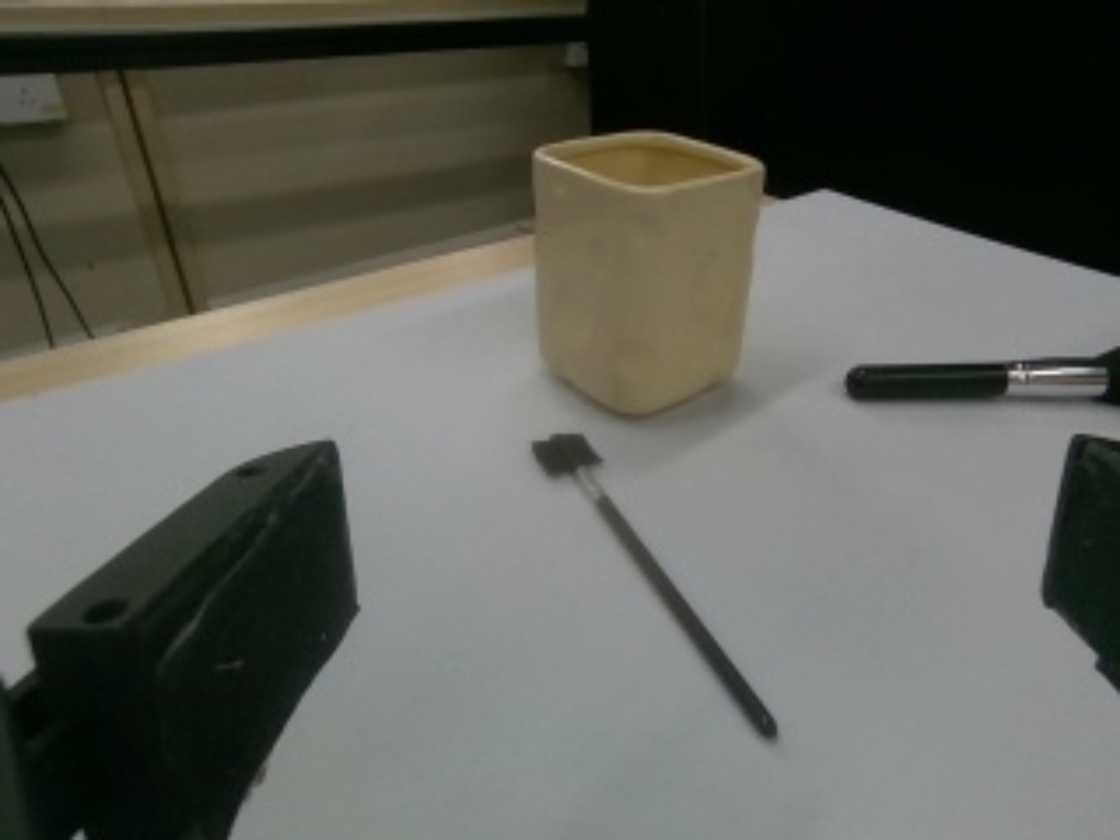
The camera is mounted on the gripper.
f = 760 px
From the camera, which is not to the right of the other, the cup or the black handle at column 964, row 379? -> the cup
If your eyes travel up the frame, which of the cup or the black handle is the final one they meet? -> the cup
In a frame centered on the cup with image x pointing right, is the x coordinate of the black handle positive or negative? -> positive
